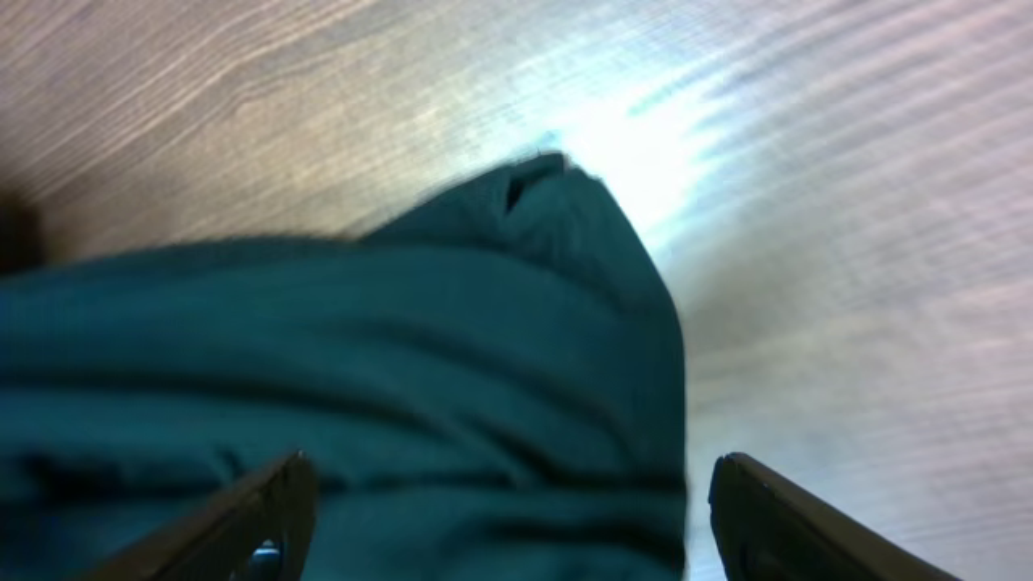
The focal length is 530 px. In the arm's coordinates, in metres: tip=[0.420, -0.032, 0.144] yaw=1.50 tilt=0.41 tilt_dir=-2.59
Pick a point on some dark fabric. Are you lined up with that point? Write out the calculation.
Dark fabric: at (446, 352)
Where the gripper would land: (593, 332)
Gap right in the image ≈ -0.072 m
Gap up in the image ≈ -0.013 m
Image right, in the arm's axes = (cos(yaw), sin(yaw)) = (cos(1.50), sin(1.50)) = (0.071, 0.997)
Image up, in the arm's axes = (-sin(yaw), cos(yaw)) = (-0.997, 0.071)
Move = gap right * image right + gap up * image up = -0.072 * (0.071, 0.997) + (-0.013) * (-0.997, 0.071) = (0.008, -0.073) m
Goal = tip + move = (0.420, -0.032) + (0.008, -0.073) = (0.428, -0.105) m
Distance to move = sqrt(0.008^2 + (-0.073)^2) = 0.073 m
Lined up (within 0.02 m)? 0.073 >= 0.02, so no
